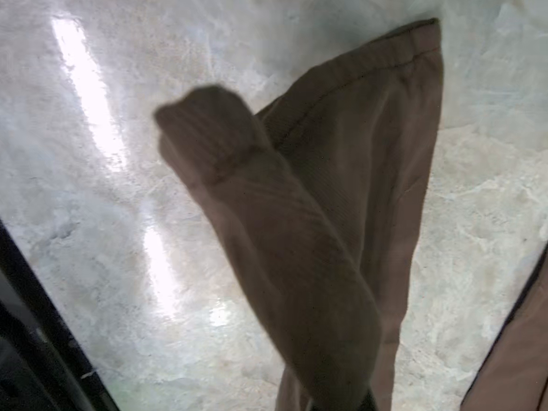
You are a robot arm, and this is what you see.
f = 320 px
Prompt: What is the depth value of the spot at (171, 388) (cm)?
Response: About 26.7 centimeters from the camera.

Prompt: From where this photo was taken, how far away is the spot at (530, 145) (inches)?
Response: The spot at (530, 145) sits about 7.7 inches away.

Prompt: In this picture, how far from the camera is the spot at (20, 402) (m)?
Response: Looks like 0.236 meters.

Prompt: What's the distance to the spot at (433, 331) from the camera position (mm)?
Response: Around 281 millimeters.

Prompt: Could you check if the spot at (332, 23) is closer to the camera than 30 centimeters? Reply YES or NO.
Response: YES.

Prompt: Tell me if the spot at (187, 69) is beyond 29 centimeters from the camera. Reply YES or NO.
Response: NO.

